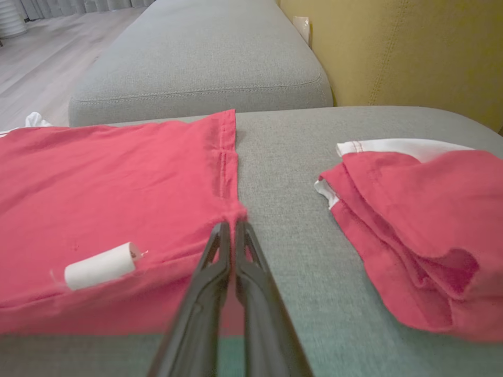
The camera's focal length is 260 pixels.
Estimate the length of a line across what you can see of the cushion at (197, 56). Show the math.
Actual span: about 48.8 cm
Opposite edges: (93, 65), (308, 48)
Apparent span = sqrt((308 - 93)^2 + (65 - 48)^2) = 216 px
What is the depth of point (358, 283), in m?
0.17
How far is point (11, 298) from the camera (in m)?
0.16
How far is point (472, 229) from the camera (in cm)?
13.7
